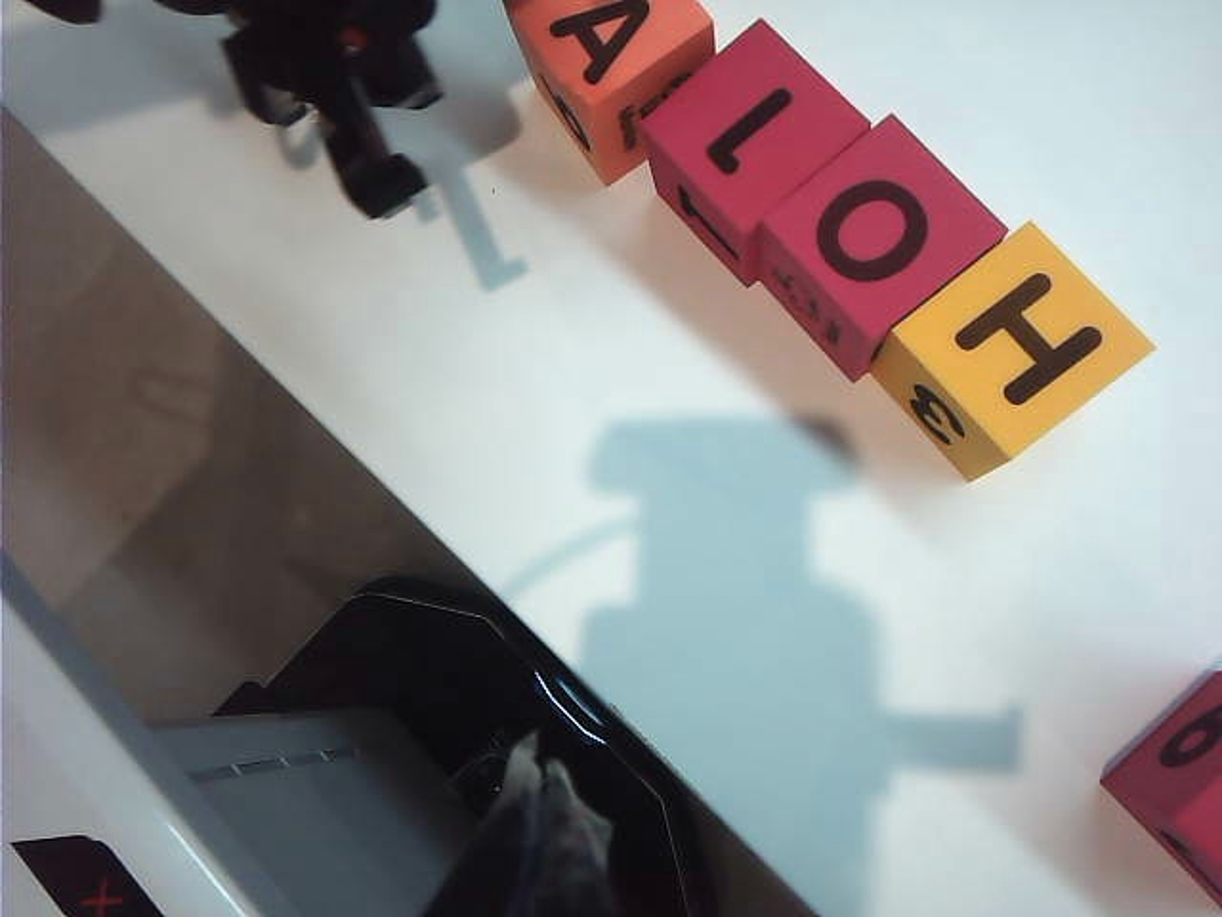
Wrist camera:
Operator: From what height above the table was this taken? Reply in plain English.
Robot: It's 30.1 cm up.
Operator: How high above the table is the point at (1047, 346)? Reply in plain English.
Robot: It's 5.2 cm up.
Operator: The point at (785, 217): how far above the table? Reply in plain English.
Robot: Its height is 5.2 cm.
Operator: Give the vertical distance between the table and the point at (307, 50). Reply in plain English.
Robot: It's 12.4 cm up.
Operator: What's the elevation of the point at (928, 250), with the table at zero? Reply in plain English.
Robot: Its height is 5.3 cm.
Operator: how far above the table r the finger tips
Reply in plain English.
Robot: The tips are 20.3 cm up.
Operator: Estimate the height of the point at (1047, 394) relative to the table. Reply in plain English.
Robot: Its height is 5.2 cm.
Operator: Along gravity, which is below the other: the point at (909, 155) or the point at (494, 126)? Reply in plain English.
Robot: The point at (494, 126) is lower.
